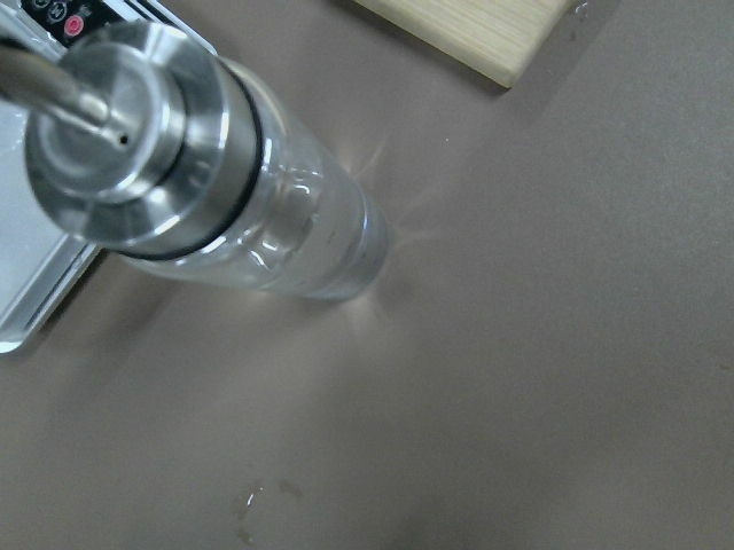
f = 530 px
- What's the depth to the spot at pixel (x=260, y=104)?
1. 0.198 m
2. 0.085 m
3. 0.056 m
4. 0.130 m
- 4.
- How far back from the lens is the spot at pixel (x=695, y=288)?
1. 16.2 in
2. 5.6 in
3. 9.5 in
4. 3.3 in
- 3.
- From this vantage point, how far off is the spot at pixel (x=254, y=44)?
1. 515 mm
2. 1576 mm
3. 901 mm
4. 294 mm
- 4.
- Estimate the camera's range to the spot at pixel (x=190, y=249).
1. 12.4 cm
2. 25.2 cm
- 1.
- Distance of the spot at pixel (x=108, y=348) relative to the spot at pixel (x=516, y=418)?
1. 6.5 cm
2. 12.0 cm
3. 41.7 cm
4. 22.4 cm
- 4.
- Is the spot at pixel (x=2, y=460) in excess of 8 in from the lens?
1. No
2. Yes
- 2.
